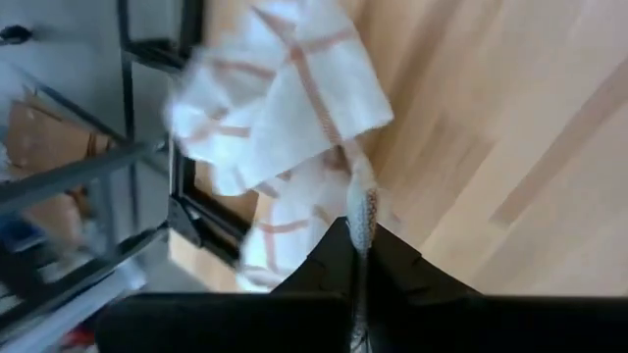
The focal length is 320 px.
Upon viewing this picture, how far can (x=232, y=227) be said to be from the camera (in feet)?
1.292

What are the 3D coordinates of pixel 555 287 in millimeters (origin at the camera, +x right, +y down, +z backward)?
(197, 89, -258)

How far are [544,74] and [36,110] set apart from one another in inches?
64.01

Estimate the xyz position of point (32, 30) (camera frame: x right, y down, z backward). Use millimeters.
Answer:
(-1507, -791, -1672)

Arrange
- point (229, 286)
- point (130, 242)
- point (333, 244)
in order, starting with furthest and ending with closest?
point (130, 242) → point (229, 286) → point (333, 244)

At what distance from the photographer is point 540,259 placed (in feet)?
0.835

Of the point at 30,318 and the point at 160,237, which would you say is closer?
the point at 30,318

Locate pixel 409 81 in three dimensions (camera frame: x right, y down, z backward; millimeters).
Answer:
(72, -76, -246)

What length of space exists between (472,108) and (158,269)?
2.271 metres

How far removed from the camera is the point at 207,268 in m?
0.488

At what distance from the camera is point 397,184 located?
286 mm

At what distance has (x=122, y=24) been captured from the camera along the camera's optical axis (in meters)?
1.359

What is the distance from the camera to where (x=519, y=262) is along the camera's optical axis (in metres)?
0.264

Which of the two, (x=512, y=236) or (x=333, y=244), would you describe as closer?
(x=333, y=244)

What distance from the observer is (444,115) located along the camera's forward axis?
24.4 centimetres

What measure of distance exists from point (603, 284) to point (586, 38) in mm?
183

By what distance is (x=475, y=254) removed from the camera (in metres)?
0.279

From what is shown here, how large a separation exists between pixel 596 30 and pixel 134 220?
7.271ft

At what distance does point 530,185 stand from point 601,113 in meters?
0.063

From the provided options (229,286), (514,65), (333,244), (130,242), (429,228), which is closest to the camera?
(333,244)

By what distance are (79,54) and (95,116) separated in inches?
12.50

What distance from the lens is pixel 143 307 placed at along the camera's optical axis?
0.035 metres
